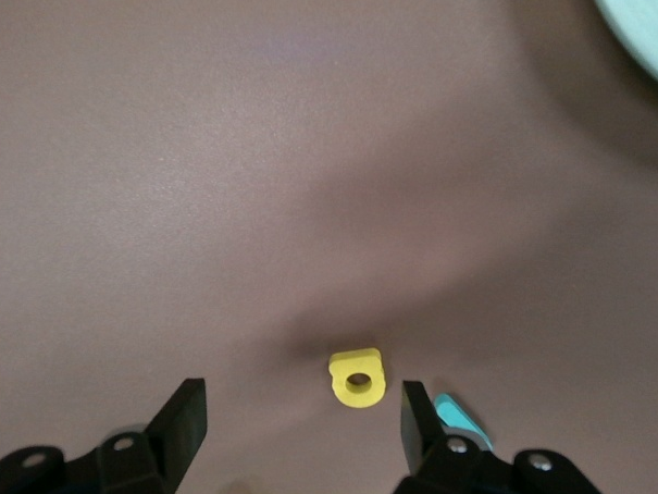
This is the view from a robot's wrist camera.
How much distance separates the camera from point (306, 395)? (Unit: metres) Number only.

0.205

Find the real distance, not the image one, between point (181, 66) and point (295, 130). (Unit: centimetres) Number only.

5.6

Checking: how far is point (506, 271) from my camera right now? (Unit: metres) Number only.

0.183

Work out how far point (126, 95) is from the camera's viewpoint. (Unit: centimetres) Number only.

18.4

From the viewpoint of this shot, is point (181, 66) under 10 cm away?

no

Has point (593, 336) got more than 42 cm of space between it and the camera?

no

